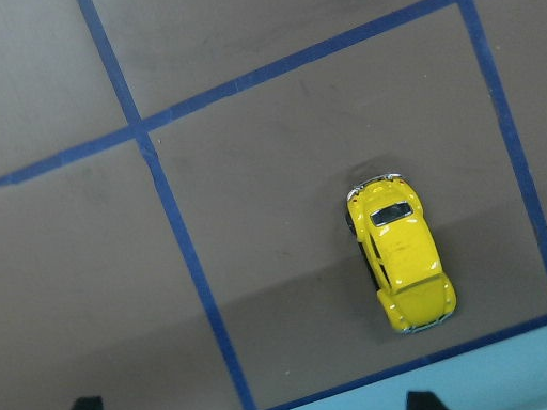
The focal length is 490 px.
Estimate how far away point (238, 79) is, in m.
0.350
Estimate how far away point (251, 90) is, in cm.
35.0
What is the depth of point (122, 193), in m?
0.368
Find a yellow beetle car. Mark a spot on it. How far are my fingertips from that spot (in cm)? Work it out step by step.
Where the fingertips would meet: at (252, 408), depth ≈ 16.0 cm
Yellow beetle car: at (385, 213), depth ≈ 33.1 cm
Ahead = object depth − fingertip depth = 33.1 − 16.0 = 17.1 cm
Right of the fingertips ≈ 10.0 cm
Down from the fingertips ≈ -6.7 cm
Straight-line distance = √(ahead² + right² + down²) = √(17.1² + 10.0² + (-6.7)²) = 20.9 cm
